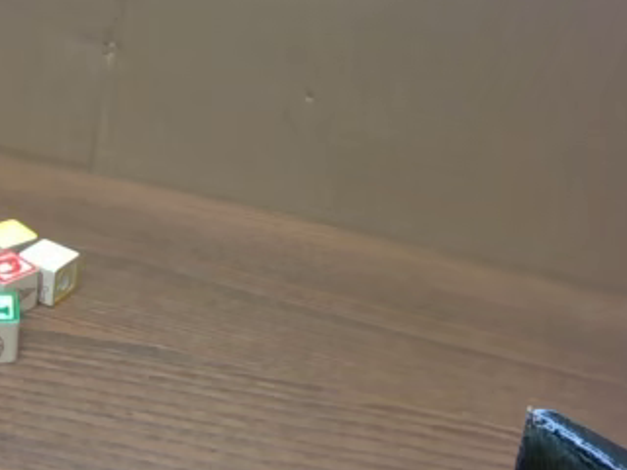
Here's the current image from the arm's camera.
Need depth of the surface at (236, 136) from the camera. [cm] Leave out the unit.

60.9

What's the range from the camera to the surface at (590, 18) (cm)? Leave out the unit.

57.3

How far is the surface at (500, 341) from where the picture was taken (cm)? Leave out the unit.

53.6

